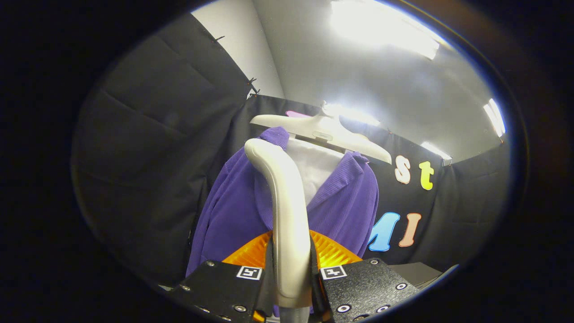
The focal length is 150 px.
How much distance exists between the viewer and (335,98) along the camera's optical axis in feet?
8.62

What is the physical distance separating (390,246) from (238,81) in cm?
182.0

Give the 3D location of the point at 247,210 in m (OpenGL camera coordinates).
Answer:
(-0.081, -0.089, -0.249)

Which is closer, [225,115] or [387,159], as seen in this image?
[387,159]

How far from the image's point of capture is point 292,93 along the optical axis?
296.2cm

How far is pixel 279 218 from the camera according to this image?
0.365 feet

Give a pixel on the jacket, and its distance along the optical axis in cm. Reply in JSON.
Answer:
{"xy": [232, 210], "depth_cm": 25.2}

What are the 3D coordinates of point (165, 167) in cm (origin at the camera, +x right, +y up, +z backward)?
(-64.3, -0.1, -54.6)

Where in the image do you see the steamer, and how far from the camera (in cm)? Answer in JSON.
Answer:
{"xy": [287, 215], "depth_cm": 11.0}

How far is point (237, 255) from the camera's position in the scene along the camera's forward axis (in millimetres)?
80

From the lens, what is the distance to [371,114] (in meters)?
2.55

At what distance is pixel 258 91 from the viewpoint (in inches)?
52.44

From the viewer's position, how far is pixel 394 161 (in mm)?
862

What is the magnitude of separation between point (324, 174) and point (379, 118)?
10.126ft

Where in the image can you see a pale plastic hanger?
(327, 133)

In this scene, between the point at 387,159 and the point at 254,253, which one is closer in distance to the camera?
the point at 254,253

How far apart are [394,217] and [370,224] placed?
27.05 inches

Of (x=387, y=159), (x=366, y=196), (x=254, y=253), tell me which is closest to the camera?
(x=254, y=253)

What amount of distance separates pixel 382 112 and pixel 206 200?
3.17 metres

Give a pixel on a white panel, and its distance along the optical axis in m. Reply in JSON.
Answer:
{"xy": [315, 168], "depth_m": 0.303}

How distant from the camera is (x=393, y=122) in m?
2.40
